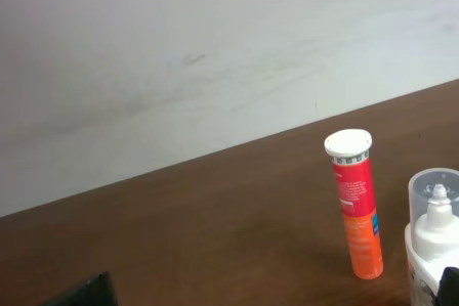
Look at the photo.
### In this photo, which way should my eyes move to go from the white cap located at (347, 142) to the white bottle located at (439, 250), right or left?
right

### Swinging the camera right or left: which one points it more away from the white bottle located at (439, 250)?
left

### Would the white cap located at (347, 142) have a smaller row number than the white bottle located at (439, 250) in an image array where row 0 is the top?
yes

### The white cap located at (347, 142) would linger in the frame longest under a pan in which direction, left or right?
right

